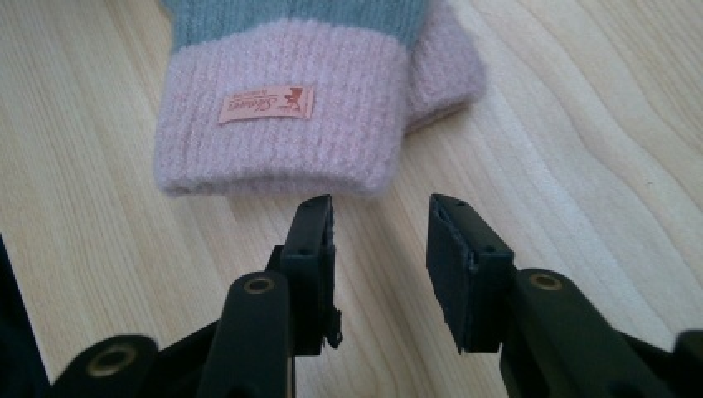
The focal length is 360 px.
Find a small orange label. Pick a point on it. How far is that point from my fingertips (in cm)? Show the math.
Where the fingertips would meet: pixel (379, 219), depth ≈ 11.2 cm
Small orange label: pixel (266, 105), depth ≈ 11.1 cm
Ahead = object depth - fingertip depth = 11.1 - 11.2 = -0.1 cm
Right of the fingertips ≈ -3.5 cm
Down from the fingertips ≈ -3.5 cm
Straight-line distance = √(ahead² + right² + down²) = √((-0.1)² + (-3.5)² + (-3.5)²) = 5.0 cm
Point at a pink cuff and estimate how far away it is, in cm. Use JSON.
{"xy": [274, 133], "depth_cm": 10.9}
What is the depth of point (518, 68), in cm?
13.7
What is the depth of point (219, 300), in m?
0.139
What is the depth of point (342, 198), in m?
0.138
